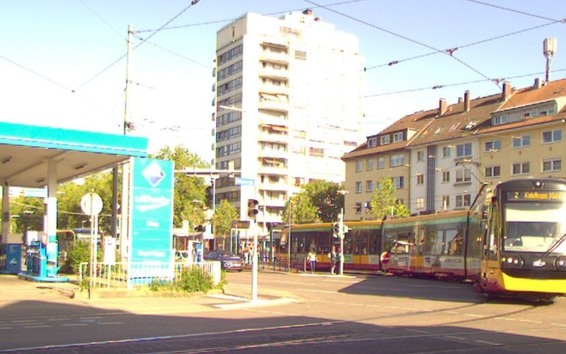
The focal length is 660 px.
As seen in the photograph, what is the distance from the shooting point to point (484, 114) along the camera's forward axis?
76.1 m

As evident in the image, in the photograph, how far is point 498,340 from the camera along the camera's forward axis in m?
9.84

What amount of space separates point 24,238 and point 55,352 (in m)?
20.4

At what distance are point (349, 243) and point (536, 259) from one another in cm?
2546

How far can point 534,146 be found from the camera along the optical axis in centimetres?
6879

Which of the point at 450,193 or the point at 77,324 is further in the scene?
the point at 450,193

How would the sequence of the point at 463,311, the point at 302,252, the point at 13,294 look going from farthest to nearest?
the point at 302,252
the point at 13,294
the point at 463,311

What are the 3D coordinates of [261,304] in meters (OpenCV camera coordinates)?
(-0.53, 3.07, 16.22)

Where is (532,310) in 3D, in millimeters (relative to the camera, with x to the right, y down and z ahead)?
(5641, 2930, 15124)

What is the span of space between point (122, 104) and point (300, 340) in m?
25.1

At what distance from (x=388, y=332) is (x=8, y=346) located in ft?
19.2

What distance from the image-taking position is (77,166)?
29.7m

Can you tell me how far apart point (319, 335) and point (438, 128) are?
72651 mm

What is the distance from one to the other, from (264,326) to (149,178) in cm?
982

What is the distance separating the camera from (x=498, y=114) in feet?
242

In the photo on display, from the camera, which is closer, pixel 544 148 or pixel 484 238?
pixel 484 238

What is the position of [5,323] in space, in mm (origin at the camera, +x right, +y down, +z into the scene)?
(-5006, 2524, 11390)

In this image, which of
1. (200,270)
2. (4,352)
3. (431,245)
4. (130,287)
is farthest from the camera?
(431,245)

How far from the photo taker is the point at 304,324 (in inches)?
446

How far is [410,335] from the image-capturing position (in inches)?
407

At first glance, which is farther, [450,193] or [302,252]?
[450,193]

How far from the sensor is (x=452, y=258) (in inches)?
1238

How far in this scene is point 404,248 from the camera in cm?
3676
